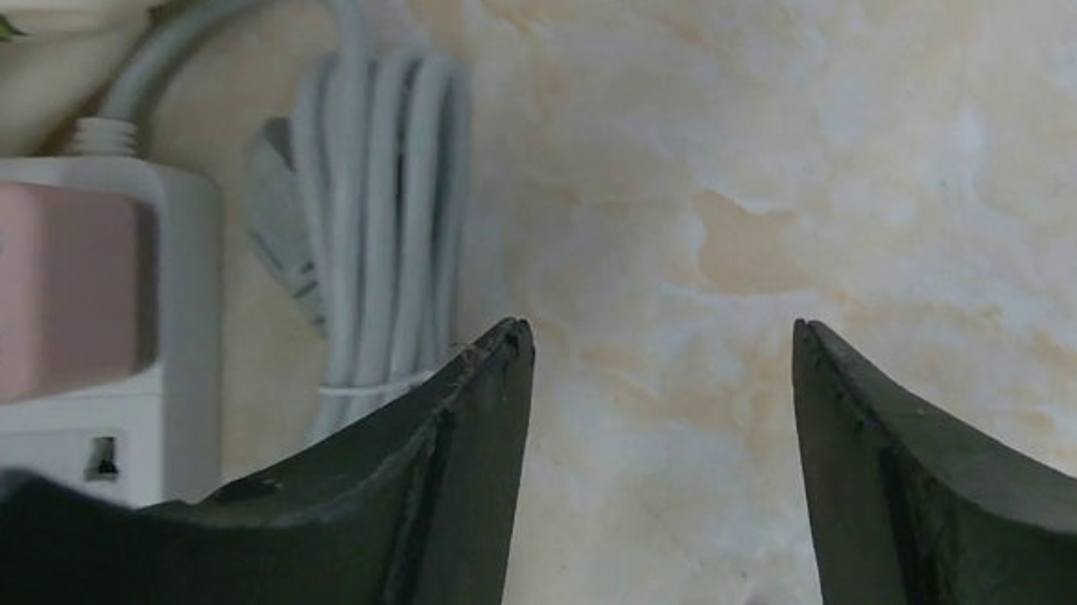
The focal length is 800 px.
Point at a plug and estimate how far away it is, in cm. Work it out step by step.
Position in the image: (10, 255)
Edge pixels: (10, 183), (13, 400)
Apparent span = √((13 − 10)² + (400 − 183)²) = 217 px
Real span ≈ 4.0 cm
Depth = focal length × real span ÷ apparent span = 800 × 4.0 ÷ 217 = 14.7 cm
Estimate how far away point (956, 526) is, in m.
0.07
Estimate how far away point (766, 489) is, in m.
0.23
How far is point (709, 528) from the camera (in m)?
0.23
